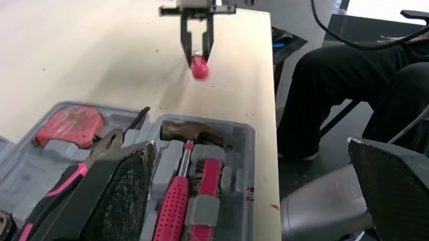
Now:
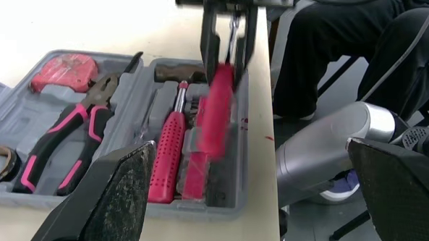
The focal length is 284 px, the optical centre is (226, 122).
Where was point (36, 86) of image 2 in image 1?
[40, 141]
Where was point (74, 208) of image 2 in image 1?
on the gripper
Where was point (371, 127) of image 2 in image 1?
hidden
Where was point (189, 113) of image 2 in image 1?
[193, 178]
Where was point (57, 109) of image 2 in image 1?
[59, 168]
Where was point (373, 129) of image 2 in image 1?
hidden
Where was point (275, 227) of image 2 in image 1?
out of view
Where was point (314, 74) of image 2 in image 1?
[317, 115]
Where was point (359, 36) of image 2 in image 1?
[363, 82]
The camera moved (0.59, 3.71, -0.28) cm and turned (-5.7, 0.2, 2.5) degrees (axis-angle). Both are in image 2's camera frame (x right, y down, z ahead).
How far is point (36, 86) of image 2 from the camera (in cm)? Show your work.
In image 1: (40, 141)
Lens distortion: small
With the camera's turn undone = (40, 141) rotated by (5.7, -0.2, -2.5) degrees = (40, 121)
Disparity in y = 121 − 86 = 35 px
Pixels from centre = 121 − 122 = -1 px
Depth = (focal length × move down − pixels from centre × move ahead) ÷ disparity = (284 × 3.71 − (-1) × (-0.28)) ÷ 35 = (1053.64 − 0.28) ÷ 35 = 1053.36 ÷ 35 = 30.1 cm
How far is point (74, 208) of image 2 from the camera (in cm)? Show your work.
In image 1: it moves with the camera, so can't triangulate
Estimated depth ≈ 6.0 cm
